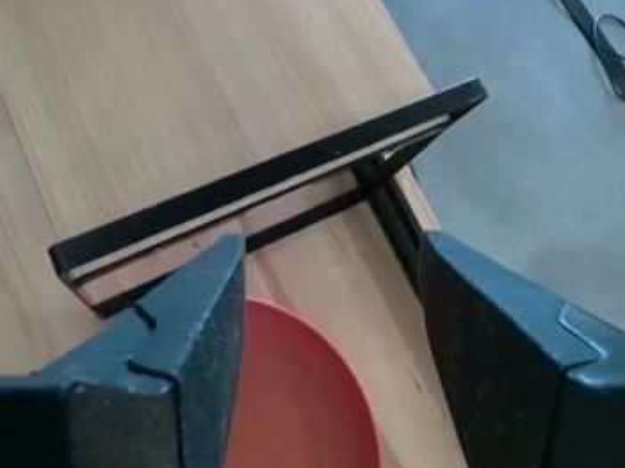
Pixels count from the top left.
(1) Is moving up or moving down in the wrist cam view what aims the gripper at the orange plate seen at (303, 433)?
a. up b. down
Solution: b
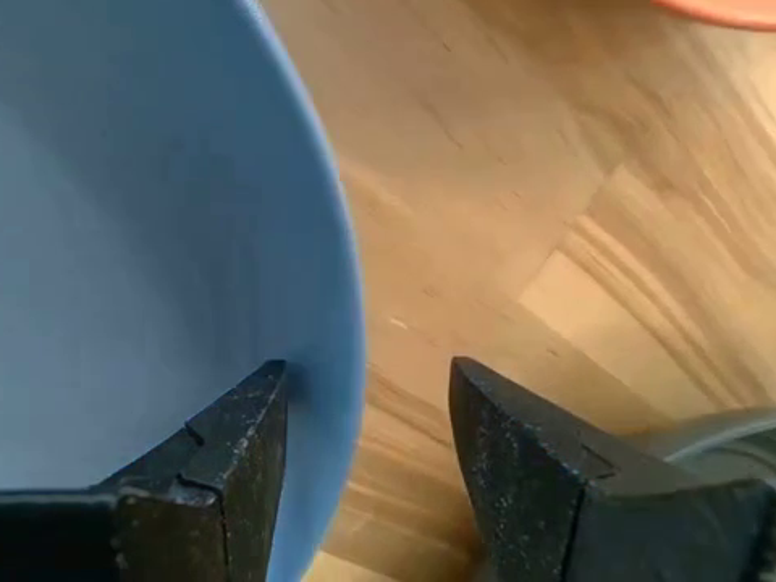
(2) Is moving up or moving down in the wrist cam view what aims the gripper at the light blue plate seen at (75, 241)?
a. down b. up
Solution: b
